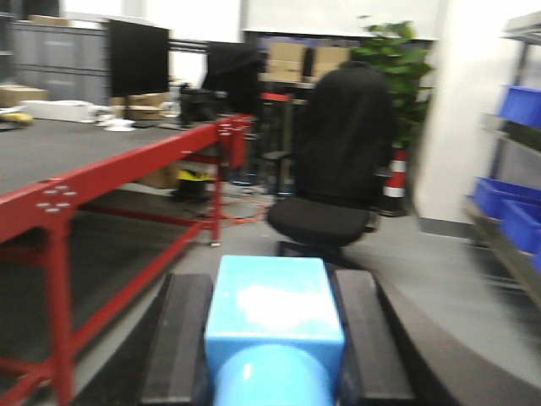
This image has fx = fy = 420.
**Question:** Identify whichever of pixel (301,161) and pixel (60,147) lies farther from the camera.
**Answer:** pixel (301,161)

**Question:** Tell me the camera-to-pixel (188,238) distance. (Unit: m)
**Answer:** 2.38 metres

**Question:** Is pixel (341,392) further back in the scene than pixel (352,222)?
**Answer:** no

